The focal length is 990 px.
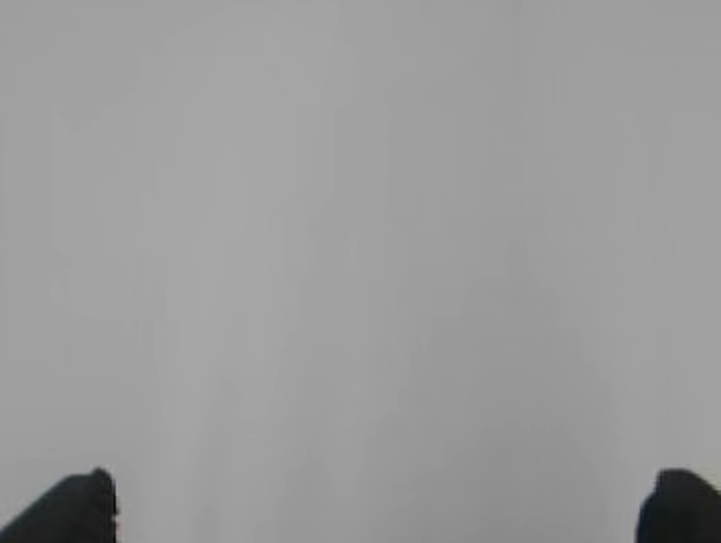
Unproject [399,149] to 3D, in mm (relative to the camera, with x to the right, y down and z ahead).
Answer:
(14, -45, 372)

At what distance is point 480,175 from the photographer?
14.40 inches

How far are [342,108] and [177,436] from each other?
0.457 feet

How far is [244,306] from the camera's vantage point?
346mm

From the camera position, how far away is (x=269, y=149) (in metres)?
0.375

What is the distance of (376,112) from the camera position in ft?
1.248

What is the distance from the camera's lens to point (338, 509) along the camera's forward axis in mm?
313

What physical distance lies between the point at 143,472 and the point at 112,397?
2.9 centimetres

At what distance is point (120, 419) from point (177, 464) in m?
0.025

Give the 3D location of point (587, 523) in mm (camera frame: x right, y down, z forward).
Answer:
(71, 78, 307)

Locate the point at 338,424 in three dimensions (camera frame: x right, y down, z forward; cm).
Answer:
(-0.7, 5.0, 32.5)

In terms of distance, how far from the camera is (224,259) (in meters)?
0.355

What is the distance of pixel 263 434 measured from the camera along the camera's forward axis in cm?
32.5

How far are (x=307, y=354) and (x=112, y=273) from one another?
7.7 centimetres

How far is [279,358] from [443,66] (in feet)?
0.444

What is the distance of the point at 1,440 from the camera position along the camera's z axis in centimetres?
32.8

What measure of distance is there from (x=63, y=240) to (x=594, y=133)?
0.198 meters

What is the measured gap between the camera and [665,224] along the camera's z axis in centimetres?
35.3
